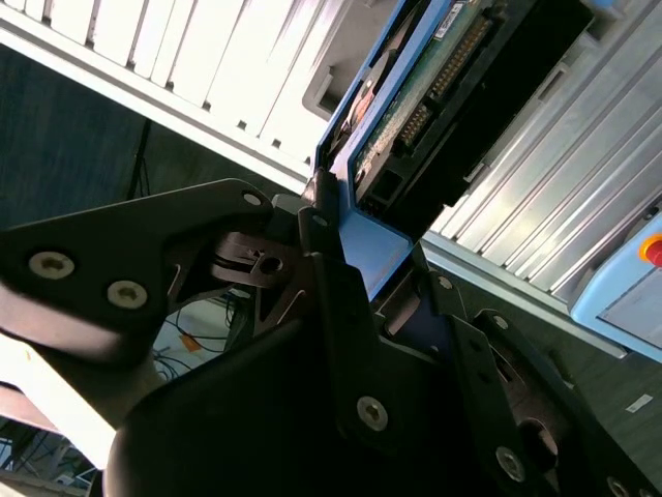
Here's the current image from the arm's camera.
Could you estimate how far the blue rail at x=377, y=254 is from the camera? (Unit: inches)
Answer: 5.4
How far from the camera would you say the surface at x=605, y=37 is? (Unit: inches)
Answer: 14.8
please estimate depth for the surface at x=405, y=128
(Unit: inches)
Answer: 4.9
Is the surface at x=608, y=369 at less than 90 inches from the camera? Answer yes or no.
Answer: Yes
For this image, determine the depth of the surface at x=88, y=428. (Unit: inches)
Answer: 2.6
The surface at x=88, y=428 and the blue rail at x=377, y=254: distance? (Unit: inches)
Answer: 3.7
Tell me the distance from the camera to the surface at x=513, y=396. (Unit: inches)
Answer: 4.4
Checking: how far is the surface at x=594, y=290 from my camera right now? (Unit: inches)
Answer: 18.8
